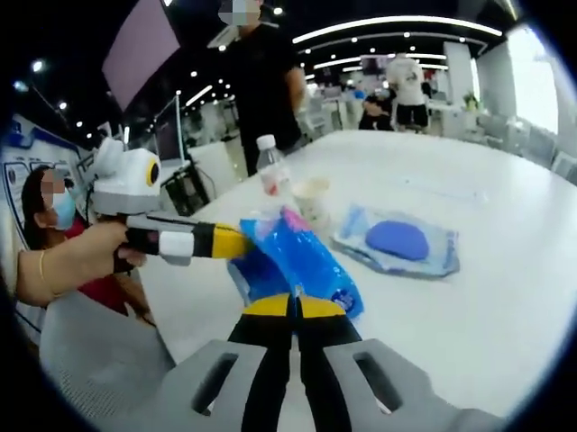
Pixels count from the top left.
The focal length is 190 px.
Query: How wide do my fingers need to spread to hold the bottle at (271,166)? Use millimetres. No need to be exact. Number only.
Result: 51
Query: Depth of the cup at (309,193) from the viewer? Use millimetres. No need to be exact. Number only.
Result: 335
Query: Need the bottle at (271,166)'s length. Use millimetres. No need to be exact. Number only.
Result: 120
